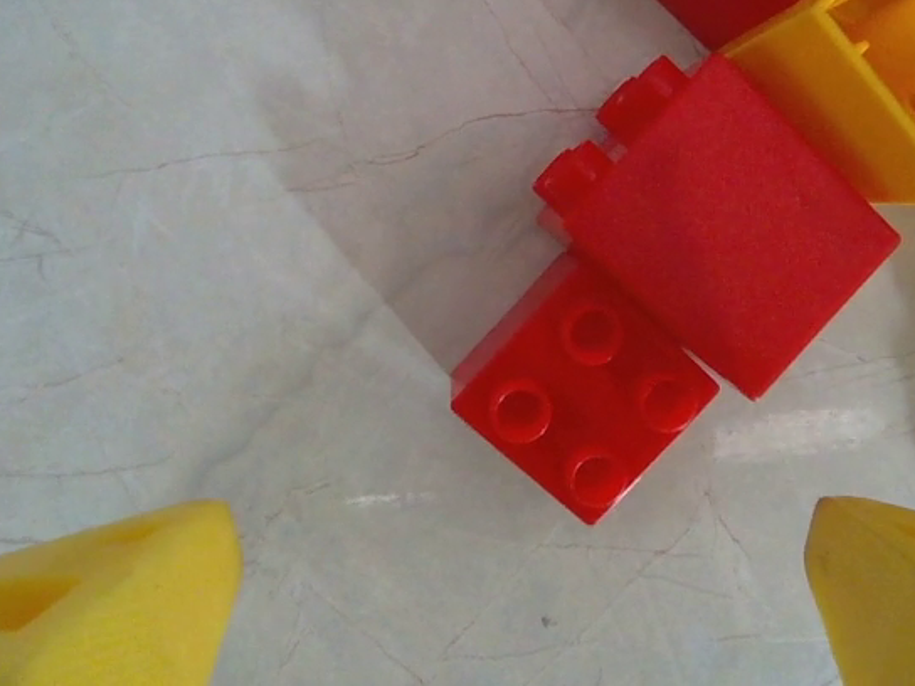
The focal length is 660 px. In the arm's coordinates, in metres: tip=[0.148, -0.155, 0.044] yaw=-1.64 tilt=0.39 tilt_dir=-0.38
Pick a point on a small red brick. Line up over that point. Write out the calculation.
Small red brick: at (586, 409)
Going straight down, the gripper lands at: (500, 457)
Gap right in the image: about 0.011 m
Gap up in the image: about 0.016 m
Image right, in the arm's axes = (cos(yaw), sin(yaw)) = (cos(-1.64), sin(-1.64)) = (-0.069, -0.998)
Image up, in the arm's axes = (-sin(yaw), cos(yaw)) = (0.998, -0.069)
Move = gap right * image right + gap up * image up = 0.011 * (-0.069, -0.998) + 0.016 * (0.998, -0.069) = (0.015, -0.012) m
Target = tip + move = (0.148, -0.155) + (0.015, -0.012) = (0.163, -0.167) m
Distance to move = sqrt(0.015^2 + (-0.012)^2) = 0.019 m
Already lined up (within 0.02 m)? 0.019 < 0.02, so yes
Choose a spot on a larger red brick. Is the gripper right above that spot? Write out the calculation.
Larger red brick: at (729, 224)
Going straight down, the gripper lands at: (500, 457)
Gap right in the image: about 0.028 m
Gap up in the image: about 0.044 m
Image right, in the arm's axes = (cos(yaw), sin(yaw)) = (cos(-1.64), sin(-1.64)) = (-0.069, -0.998)
Image up, in the arm's axes = (-sin(yaw), cos(yaw)) = (0.998, -0.069)
Move = gap right * image right + gap up * image up = 0.028 * (-0.069, -0.998) + 0.044 * (0.998, -0.069) = (0.042, -0.031) m
Target = tip + move = (0.148, -0.155) + (0.042, -0.031) = (0.190, -0.186) m
Distance to move = sqrt(0.042^2 + (-0.031)^2) = 0.052 m
Lined up (within 0.02 m)? 0.052 >= 0.02, so no
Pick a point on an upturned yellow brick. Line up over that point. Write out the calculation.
Upturned yellow brick: at (905, 47)
Going straight down, the gripper lands at: (500, 457)
Gap right in the image: about 0.047 m
Gap up in the image: about 0.065 m
Image right, in the arm's axes = (cos(yaw), sin(yaw)) = (cos(-1.64), sin(-1.64)) = (-0.069, -0.998)
Image up, in the arm's axes = (-sin(yaw), cos(yaw)) = (0.998, -0.069)
Move = gap right * image right + gap up * image up = 0.047 * (-0.069, -0.998) + 0.065 * (0.998, -0.069) = (0.062, -0.051) m
Target = tip + move = (0.148, -0.155) + (0.062, -0.051) = (0.210, -0.206) m
Distance to move = sqrt(0.062^2 + (-0.051)^2) = 0.080 m
Already lined up (within 0.02 m)? 0.080 >= 0.02, so no
